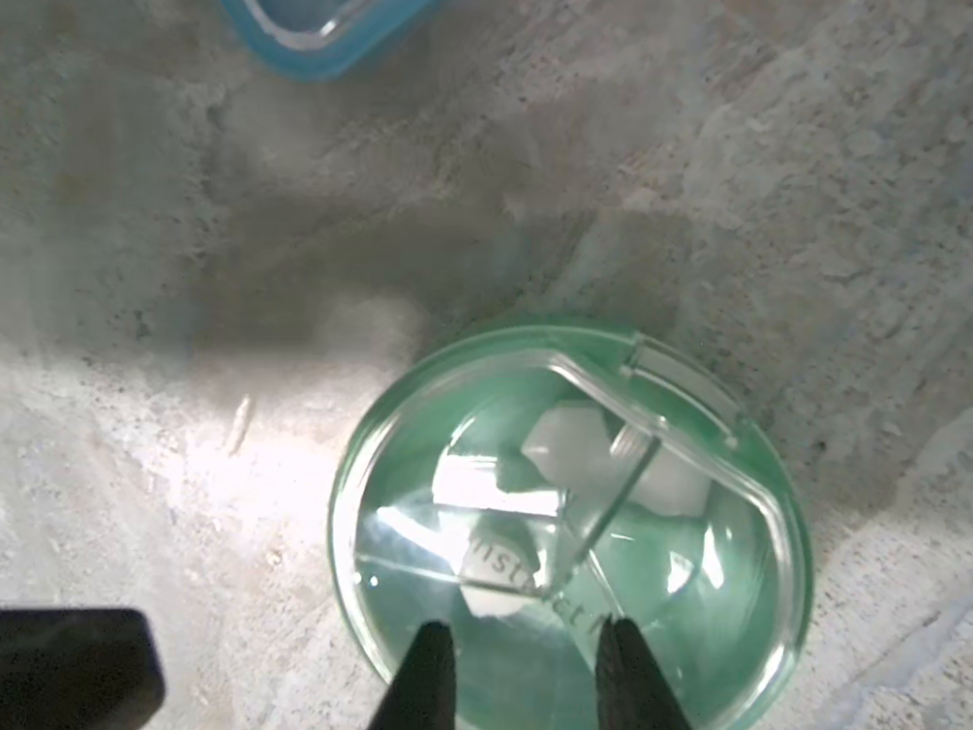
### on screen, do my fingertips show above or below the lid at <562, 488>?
below

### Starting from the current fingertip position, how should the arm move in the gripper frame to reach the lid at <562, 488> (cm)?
right by 0.8 cm, then up by 1.0 cm, then forward by 2.1 cm

